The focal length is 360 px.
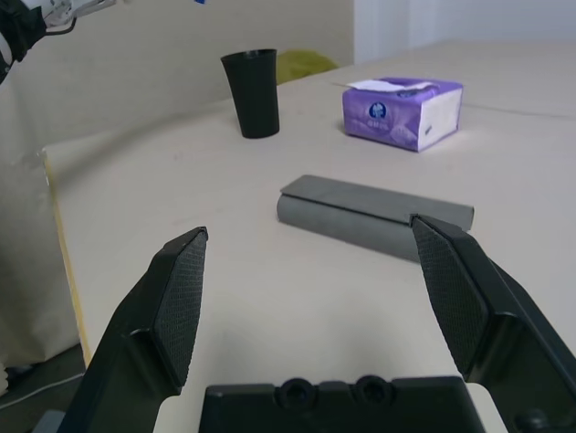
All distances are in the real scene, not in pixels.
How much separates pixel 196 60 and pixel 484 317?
114.6 centimetres

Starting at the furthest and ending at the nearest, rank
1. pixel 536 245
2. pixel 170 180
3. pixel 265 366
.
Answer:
1. pixel 170 180
2. pixel 536 245
3. pixel 265 366

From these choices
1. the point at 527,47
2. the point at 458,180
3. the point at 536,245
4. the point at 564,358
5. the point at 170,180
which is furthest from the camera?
the point at 527,47

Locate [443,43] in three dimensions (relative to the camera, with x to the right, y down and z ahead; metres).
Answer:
(0.478, -0.534, 1.101)

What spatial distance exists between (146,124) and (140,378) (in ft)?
2.28

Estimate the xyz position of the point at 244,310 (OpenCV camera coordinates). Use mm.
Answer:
(-31, 65, 251)

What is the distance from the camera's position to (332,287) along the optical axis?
0.26 m

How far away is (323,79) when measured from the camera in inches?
34.23

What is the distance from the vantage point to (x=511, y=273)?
0.25m

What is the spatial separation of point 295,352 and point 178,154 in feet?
1.28

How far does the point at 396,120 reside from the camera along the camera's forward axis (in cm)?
43.4

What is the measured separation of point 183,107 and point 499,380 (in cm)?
113.9

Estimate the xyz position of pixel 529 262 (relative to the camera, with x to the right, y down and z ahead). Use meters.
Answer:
(0.174, 0.033, 0.258)

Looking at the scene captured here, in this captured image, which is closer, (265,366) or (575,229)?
(265,366)

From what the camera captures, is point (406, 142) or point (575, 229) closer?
point (575, 229)

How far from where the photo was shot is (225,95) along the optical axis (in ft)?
3.80

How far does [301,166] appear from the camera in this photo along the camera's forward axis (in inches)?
17.43

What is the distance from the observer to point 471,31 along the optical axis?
3.925 ft

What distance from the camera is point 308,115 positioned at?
62.3 centimetres

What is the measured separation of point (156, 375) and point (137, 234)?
0.947ft

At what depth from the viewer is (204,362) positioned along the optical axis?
0.22 m

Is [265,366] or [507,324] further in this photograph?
[265,366]

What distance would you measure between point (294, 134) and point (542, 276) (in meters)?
0.38
